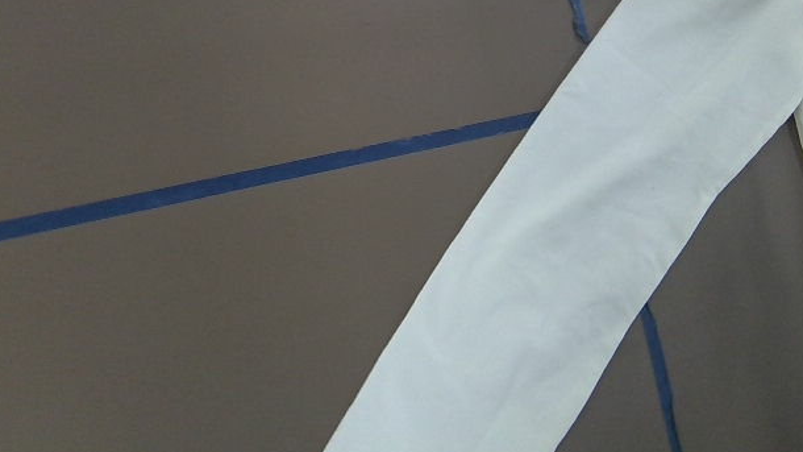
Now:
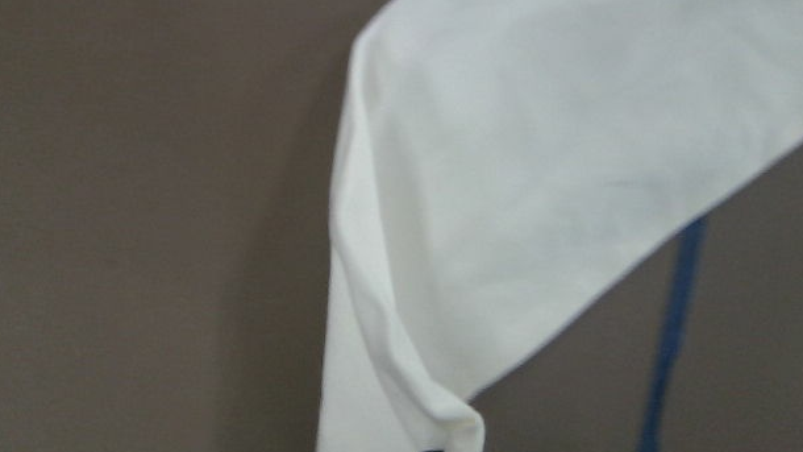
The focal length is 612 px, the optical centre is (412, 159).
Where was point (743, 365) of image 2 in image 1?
[711, 390]
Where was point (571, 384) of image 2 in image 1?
[618, 430]
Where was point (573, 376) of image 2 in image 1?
[617, 425]
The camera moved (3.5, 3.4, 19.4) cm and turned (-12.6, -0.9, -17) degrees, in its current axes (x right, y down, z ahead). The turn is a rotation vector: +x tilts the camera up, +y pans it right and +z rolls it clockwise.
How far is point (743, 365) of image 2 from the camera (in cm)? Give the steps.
In image 1: (711, 390)
Lens distortion: small
With the camera's turn undone = (711, 390) rotated by (12.6, 0.9, 17) degrees = (645, 321)
Shift in x = 645 - 743 = -98 px
Pixels from centre = 645 - 412 = 233 px
Depth = (focal length * move right - pixels from centre * move ahead) / shift = (612 * 3.5 - 233 * 19.4) / (-98) = (2142 - 4520.2) / (-98) = -2378.2 / (-98) = 24.3 cm
